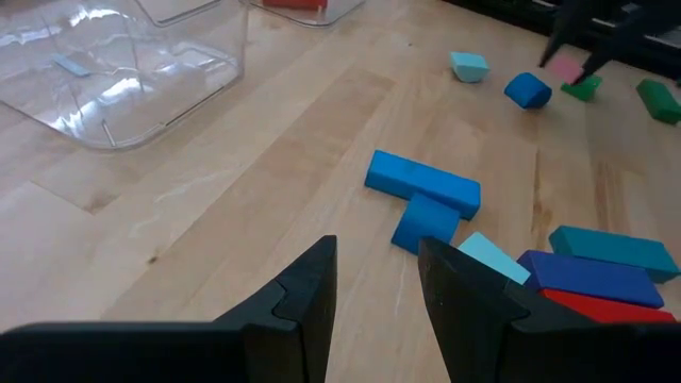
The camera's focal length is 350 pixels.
If the centre marker had to be moved to sit on the light-blue cube at (469, 63), should the marker go left or right? Answer in JSON. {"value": "right"}
If the picture were mirrored top-to-bottom, would the blue block at (400, 177) then sit nearer the bottom edge than the light-blue cube at (469, 63)? Answer in JSON. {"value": "no"}
Suppose the light-blue cube at (469, 63) moved straight down the image without any sideways drift. Would it end up in the right half of the frame? Answer in JSON. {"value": "yes"}
If air were blown at the teal block at (479, 248) from the outside inward toward the photo's middle, which way would the teal block at (479, 248) be pushed, left or right? Answer in JSON. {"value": "left"}
A tight bounding box around the blue cube at (528, 90) must grow to also include the blue block at (400, 177). Which side edge has to be pushed outward, the right or left one? Answer in JSON. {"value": "left"}
Starting at the camera, which would the arm touch after the longer straight move, the teal block at (479, 248) or the blue cube at (528, 90)? Answer in JSON. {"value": "the blue cube"}
